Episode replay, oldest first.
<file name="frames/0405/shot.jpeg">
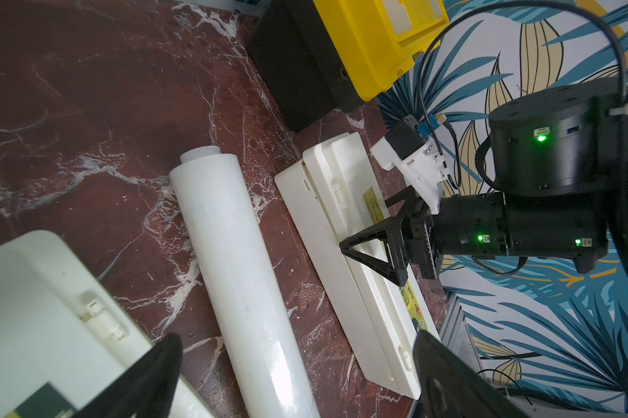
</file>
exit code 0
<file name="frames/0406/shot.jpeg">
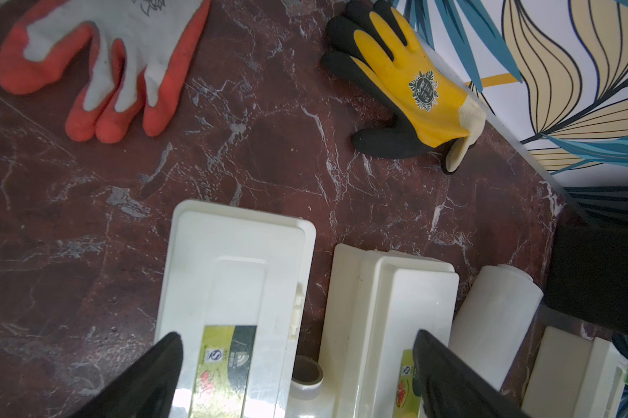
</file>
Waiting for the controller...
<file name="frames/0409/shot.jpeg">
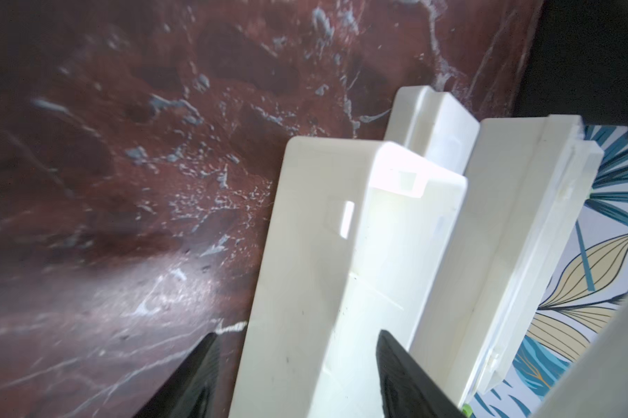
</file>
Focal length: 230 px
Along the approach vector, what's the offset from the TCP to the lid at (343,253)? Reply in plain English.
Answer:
That'd be 0.013 metres.
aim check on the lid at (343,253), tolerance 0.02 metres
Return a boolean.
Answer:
false
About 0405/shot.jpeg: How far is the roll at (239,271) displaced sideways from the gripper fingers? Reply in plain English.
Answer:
Estimate: 0.053 metres to the left.
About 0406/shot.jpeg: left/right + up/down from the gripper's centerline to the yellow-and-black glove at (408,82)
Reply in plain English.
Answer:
The move is 0.123 metres to the right and 0.087 metres up.
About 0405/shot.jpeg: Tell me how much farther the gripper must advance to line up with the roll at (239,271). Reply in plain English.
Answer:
0.107 metres from the fingertips.
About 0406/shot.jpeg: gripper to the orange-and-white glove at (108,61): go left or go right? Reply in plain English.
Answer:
left
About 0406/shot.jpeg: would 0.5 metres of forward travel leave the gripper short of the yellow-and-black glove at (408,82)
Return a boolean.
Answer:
false
